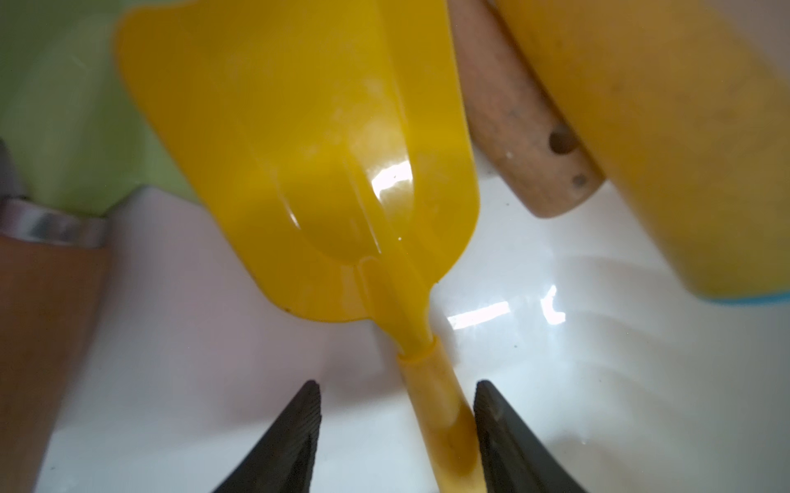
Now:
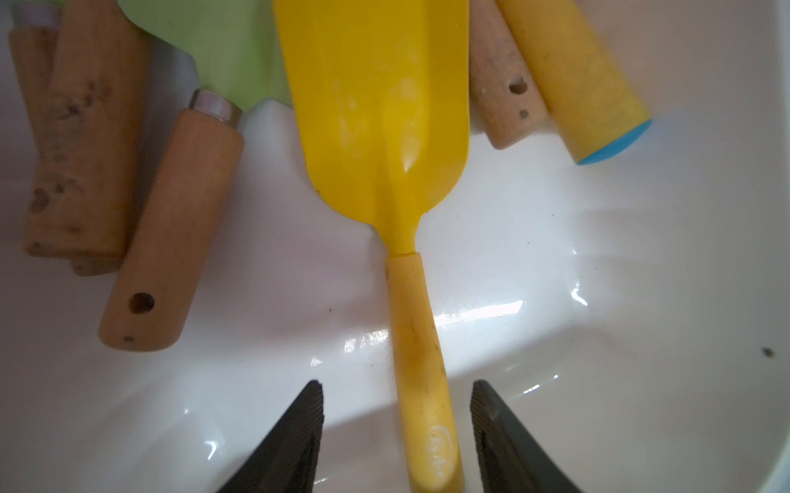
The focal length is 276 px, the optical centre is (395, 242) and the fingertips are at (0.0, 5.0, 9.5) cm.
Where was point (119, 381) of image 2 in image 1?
out of view
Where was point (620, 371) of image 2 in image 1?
out of view
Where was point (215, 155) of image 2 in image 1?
[37, 300]
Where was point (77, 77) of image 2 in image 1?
out of view
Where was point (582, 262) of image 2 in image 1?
[583, 368]
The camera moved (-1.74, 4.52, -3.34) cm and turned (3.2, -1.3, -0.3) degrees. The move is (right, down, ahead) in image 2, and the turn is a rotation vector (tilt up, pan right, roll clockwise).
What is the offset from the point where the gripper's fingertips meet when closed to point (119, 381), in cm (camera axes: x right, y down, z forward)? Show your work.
Match in image 1: out of view, so can't triangulate
Depth by eye ≈ 11.6 cm
Right of the camera ≈ -11.7 cm
Down from the camera ≈ 5.5 cm
From the fingertips = (right, down, depth) − fingertips = (-11.7, 5.5, 11.6) − (0.0, 5.0, 9.5) = (-11.7, 0.5, 2.1) cm
Between the fingers? no
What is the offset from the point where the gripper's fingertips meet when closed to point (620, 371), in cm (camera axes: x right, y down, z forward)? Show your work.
Match in image 1: out of view, so can't triangulate
Depth by eye ≈ 13.2 cm
Right of the camera ≈ 10.8 cm
Down from the camera ≈ 5.8 cm
From the fingertips = (right, down, depth) − fingertips = (10.8, 5.8, 13.2) − (0.0, 5.0, 9.5) = (10.8, 0.8, 3.7) cm
Between the fingers? no
